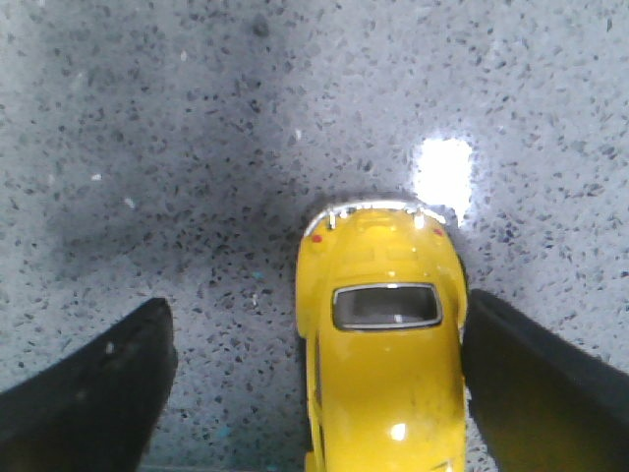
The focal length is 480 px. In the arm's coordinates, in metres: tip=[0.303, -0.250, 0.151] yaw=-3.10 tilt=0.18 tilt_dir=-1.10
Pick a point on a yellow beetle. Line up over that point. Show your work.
Yellow beetle: pixel (380, 297)
Spot straight below the gripper: (313, 354)
Error right in the picture ≈ 0.015 m
Error up in the picture ≈ 0.015 m
Picture right, in the arm's axes = (cos(yaw), sin(yaw)) = (cos(-3.10), sin(-3.10)) = (-0.999, -0.042)
Picture up, in the arm's axes = (-sin(yaw), cos(yaw)) = (0.042, -0.999)
Move = error right · picture right + error up · picture up = 0.015 · (-0.999, -0.042) + 0.015 · (0.042, -0.999) = (-0.014, -0.016) m
New position = tip + move = (0.303, -0.250) + (-0.014, -0.016) = (0.289, -0.266) m
Length of the move = √((-0.014)² + (-0.016)²) = 0.021 m
Lined up to begin with (within 0.02 m)? 0.021 ≥ 0.02, so no
